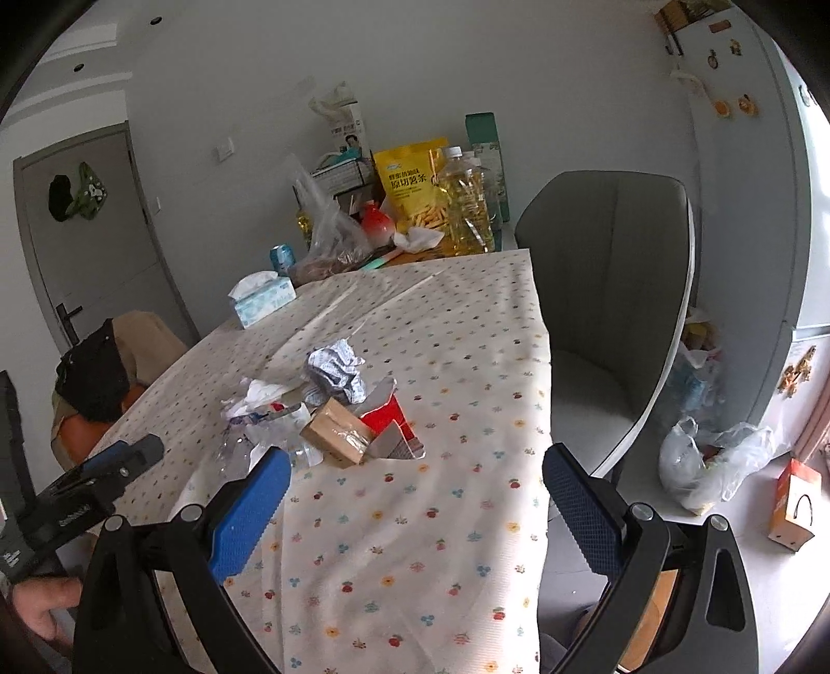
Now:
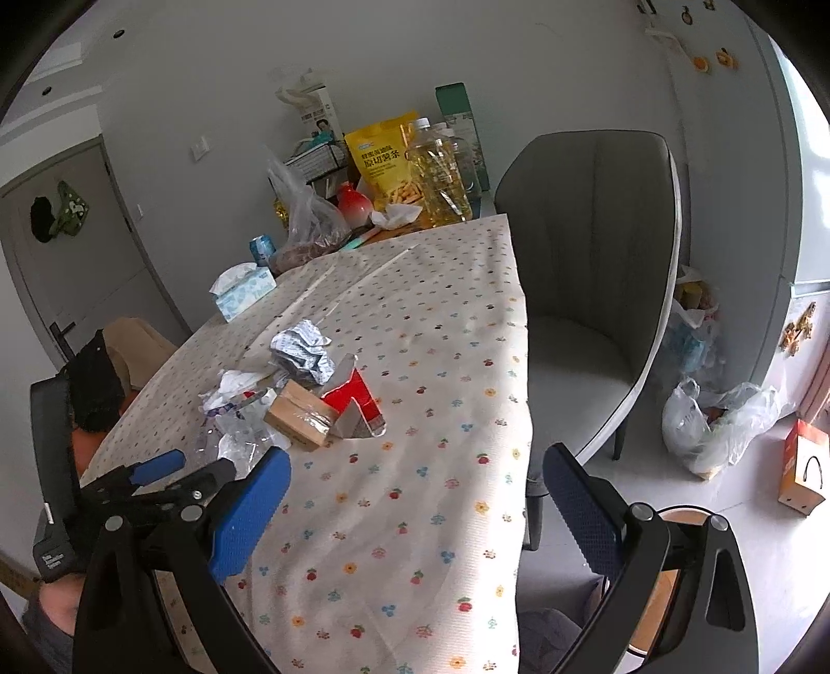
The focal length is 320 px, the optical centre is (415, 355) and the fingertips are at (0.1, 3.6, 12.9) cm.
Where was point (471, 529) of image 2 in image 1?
[504, 546]
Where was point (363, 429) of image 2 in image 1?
[403, 451]
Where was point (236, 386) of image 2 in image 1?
[262, 396]
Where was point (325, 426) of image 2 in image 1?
[363, 445]
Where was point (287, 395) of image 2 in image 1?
[327, 413]
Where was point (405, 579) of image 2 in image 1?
[443, 591]
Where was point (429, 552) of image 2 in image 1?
[466, 567]
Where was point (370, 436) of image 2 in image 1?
[409, 458]
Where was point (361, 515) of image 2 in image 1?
[398, 531]
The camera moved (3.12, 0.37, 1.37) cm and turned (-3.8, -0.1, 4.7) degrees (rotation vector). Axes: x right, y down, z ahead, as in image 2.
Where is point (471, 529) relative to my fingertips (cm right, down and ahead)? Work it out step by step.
Match in image 1: (504, 546)
Lens distortion: too large to triangulate
Estimated depth ≈ 14.9 cm
Right of the camera ≈ 3.0 cm
Down from the camera ≈ 9.2 cm
Offset = (right, down, depth) - fingertips = (3.0, 9.2, 14.9) - (0.1, 3.6, 12.9) = (2.9, 5.6, 2.0) cm
Would closing now pinch that exact spot? no
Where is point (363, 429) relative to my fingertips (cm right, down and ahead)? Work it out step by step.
Match in image 1: (403, 451)
Lens distortion: small
With the camera's turn undone = (403, 451) rotated by (3.8, 0.1, -4.7) degrees = (411, 429)
Parallax in x = 411 - 363 = 48 px
Pixels from centre = 411 - 415 = -4 px
Depth = (focal length · move right - pixels from centre · move ahead) / parallax = (320 · 3.12 - (-4) · 1.37) / 48 = (998.4 - (-5.48)) / 48 = 1003.88 / 48 = 20.9 cm
Right of the camera ≈ -3.4 cm
Down from the camera ≈ 5.0 cm
Offset = (right, down, depth) - fingertips = (-3.4, 5.0, 20.9) - (0.1, 3.6, 12.9) = (-3.5, 1.4, 8.0) cm
Would closing now pinch that exact spot? no
